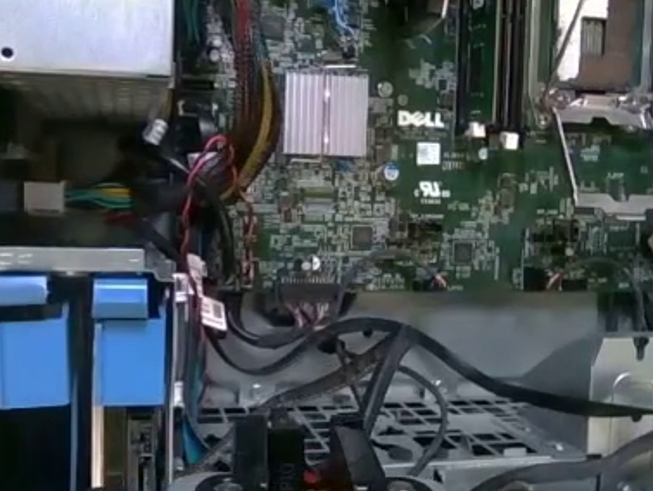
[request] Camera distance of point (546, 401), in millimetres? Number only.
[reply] 334
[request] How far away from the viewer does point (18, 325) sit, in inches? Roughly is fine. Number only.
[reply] 8
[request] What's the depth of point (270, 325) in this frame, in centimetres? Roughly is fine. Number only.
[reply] 36
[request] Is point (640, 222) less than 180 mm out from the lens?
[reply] No
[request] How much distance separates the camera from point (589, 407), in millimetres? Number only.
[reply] 317
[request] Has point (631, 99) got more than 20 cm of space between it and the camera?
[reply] Yes
